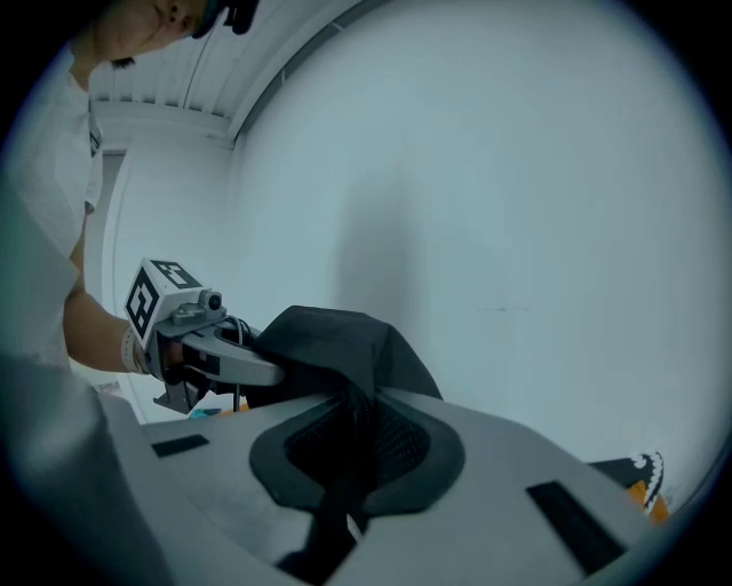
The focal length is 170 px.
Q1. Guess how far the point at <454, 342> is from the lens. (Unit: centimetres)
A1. 33.3cm

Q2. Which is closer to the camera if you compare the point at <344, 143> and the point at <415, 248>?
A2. the point at <415, 248>

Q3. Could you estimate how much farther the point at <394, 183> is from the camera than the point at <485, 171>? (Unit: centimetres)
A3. 12.0cm

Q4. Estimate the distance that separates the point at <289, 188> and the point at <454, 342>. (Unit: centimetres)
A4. 81.3cm

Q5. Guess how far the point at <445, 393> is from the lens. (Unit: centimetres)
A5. 34.7cm

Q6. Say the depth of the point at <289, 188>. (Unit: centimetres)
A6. 63.2cm

